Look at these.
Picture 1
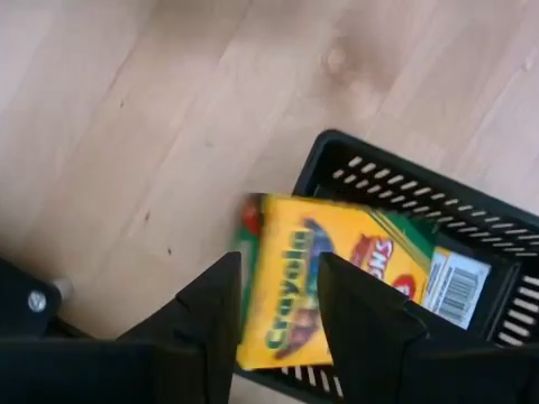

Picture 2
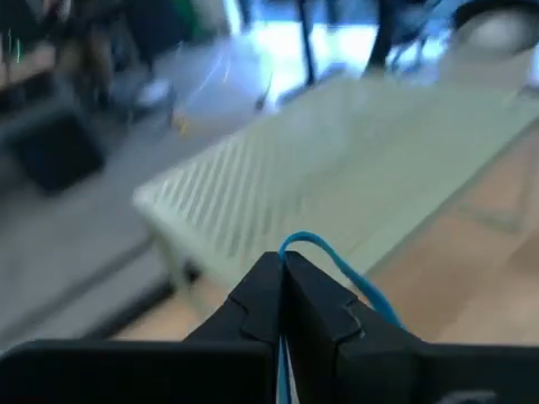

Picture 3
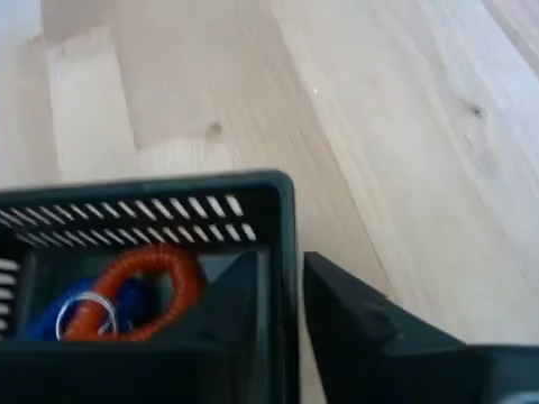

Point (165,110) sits 19.6 cm from the camera.
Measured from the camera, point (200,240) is 15.3 cm away.
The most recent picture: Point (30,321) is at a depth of 16.2 cm.
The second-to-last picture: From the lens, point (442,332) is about 34.1 cm away.
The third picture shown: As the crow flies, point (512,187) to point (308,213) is 8.4 cm.
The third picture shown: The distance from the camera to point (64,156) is 19.7 cm.
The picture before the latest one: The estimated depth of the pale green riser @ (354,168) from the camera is 31.1 cm.
